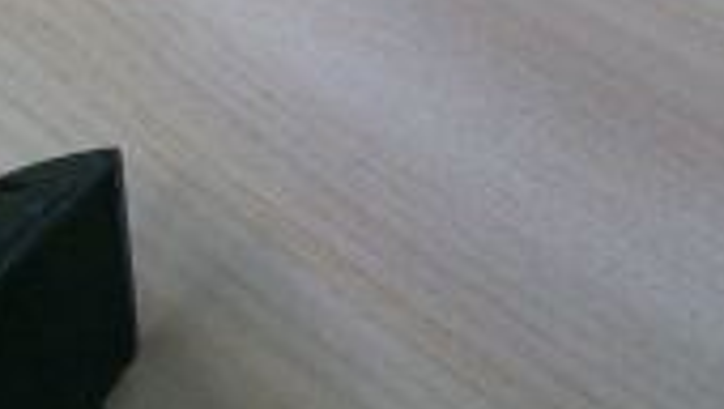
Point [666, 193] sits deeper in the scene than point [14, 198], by 1.2 inches.
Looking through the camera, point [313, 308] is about 4.1 inches away.
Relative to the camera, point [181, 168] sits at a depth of 4.5 inches.
